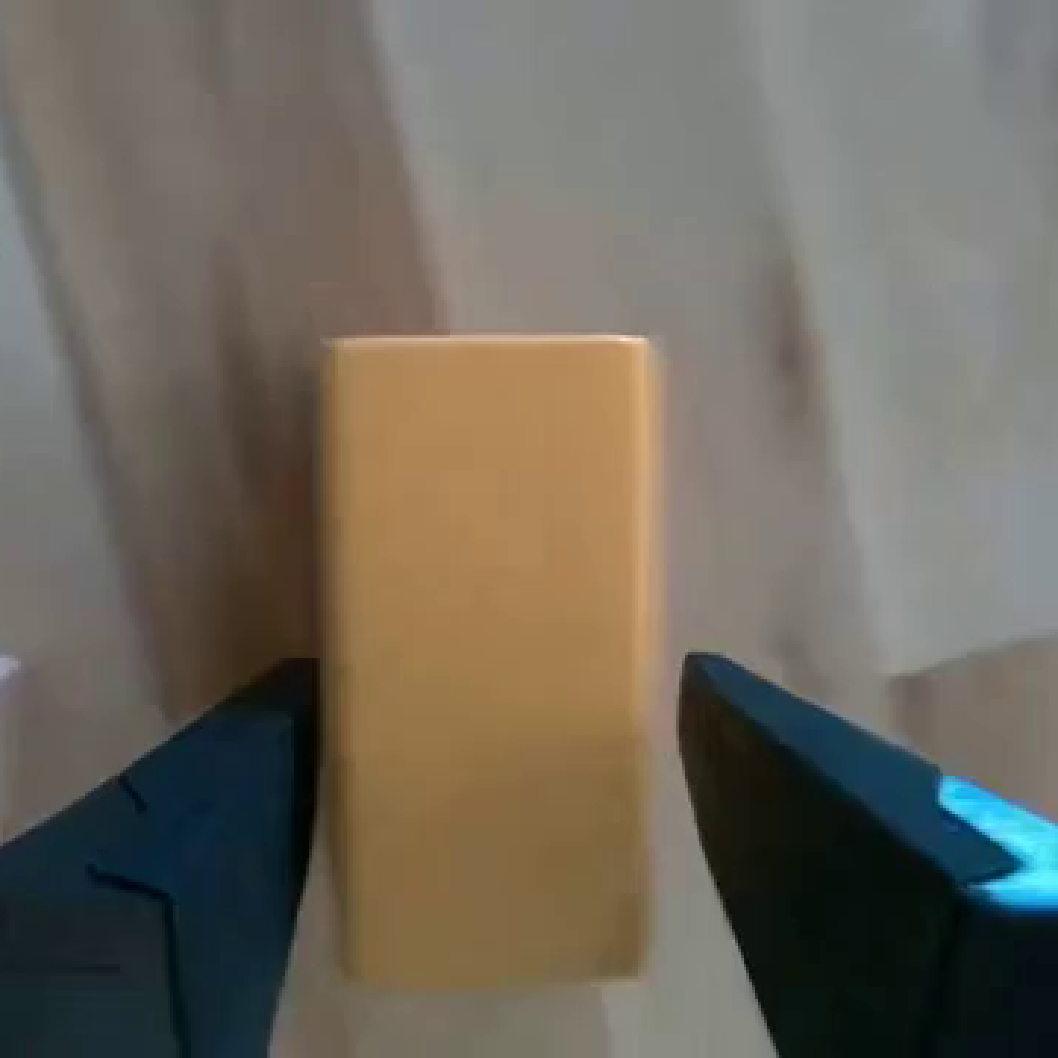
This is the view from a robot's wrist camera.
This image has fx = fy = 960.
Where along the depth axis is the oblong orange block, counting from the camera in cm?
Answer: 8.5 centimetres
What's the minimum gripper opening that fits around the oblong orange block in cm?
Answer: 3.0 centimetres
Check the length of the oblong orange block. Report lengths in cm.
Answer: 5.8 centimetres
